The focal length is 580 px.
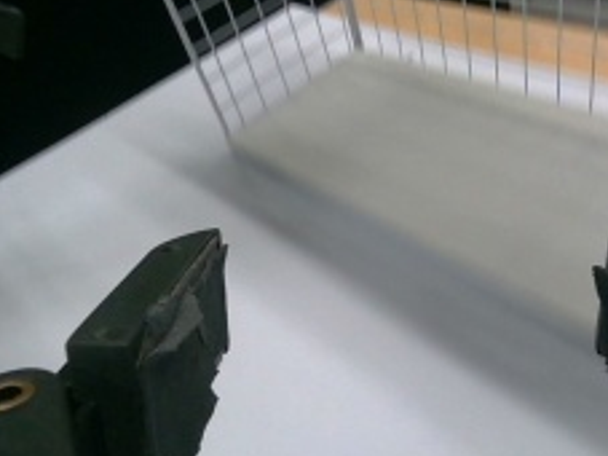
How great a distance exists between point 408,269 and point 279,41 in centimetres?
35.3

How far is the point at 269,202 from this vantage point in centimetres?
42.2

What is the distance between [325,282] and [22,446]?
292 millimetres

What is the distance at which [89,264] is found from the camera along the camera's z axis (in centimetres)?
42.9

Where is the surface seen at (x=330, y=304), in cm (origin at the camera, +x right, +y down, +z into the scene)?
(1.6, 4.4, 33.5)

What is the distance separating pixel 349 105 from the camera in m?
0.458

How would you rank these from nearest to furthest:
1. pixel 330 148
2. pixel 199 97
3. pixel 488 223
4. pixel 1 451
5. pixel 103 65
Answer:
1. pixel 1 451
2. pixel 488 223
3. pixel 330 148
4. pixel 199 97
5. pixel 103 65

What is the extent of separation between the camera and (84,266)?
42.9 cm

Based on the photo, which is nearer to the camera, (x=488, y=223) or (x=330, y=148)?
(x=488, y=223)

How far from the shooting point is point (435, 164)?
1.227 ft

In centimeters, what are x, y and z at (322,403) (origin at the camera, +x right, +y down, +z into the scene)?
(1.0, 8.7, 29.0)

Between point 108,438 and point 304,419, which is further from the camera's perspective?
point 304,419

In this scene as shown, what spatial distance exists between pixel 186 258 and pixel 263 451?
21.6 cm

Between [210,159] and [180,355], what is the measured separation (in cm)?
41.4

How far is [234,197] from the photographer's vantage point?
0.437 metres

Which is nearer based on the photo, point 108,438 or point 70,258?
point 108,438

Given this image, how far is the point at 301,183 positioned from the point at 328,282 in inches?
4.03

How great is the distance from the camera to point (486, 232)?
0.319 m

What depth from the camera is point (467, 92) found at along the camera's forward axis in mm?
422

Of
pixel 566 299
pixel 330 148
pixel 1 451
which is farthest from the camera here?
pixel 330 148

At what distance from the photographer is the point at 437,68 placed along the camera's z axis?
462mm

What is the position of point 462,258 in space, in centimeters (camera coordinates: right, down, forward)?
(8.9, 1.7, 32.1)

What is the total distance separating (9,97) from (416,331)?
687 millimetres
